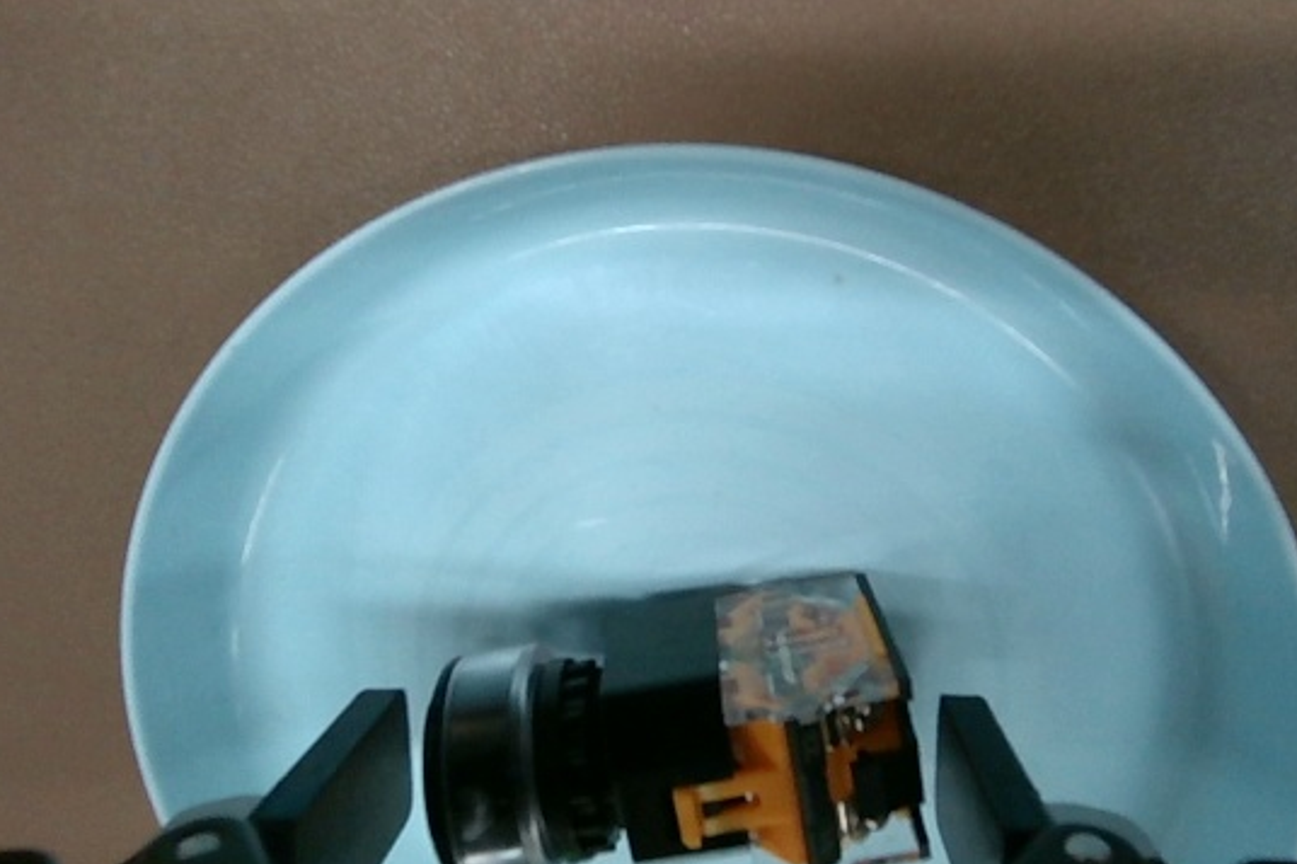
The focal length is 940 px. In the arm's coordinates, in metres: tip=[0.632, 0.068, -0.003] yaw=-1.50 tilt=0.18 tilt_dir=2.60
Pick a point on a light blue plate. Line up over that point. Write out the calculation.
Light blue plate: at (635, 371)
Where the gripper would land: (672, 748)
Gap right in the picture ≈ -0.001 m
Gap up in the picture ≈ 0.070 m
Picture right, in the arm's axes = (cos(yaw), sin(yaw)) = (cos(-1.50), sin(-1.50)) = (0.071, -0.997)
Picture up, in the arm's axes = (-sin(yaw), cos(yaw)) = (0.997, 0.071)
Move = gap right × picture right + gap up × picture up = -0.001 × (0.071, -0.997) + 0.070 × (0.997, 0.071) = (0.070, 0.006) m
Target = tip + move = (0.632, 0.068) + (0.070, 0.006) = (0.702, 0.074) m
Length of the move = √(0.070² + 0.006²) = 0.070 m
Lined up before moving (within 0.02 m)? 0.070 ≥ 0.02, so no
